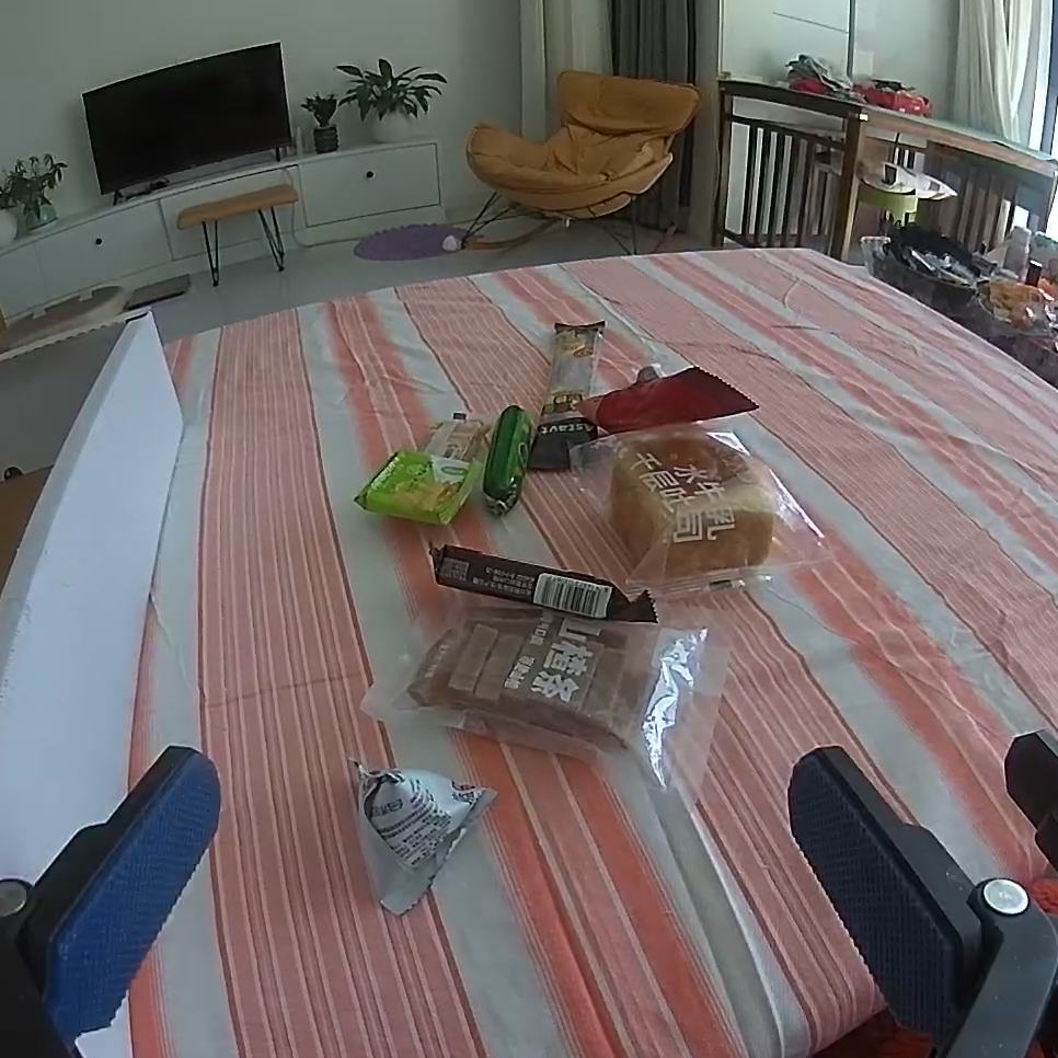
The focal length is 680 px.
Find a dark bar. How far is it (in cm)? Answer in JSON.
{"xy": [541, 585], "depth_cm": 29.6}
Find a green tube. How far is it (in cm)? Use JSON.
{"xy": [508, 457], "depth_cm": 39.5}
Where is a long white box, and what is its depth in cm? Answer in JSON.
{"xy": [87, 572], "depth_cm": 26.1}
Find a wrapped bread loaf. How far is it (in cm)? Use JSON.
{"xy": [694, 501], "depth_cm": 30.3}
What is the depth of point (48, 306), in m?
2.290
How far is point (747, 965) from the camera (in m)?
0.195
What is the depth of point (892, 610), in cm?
31.5
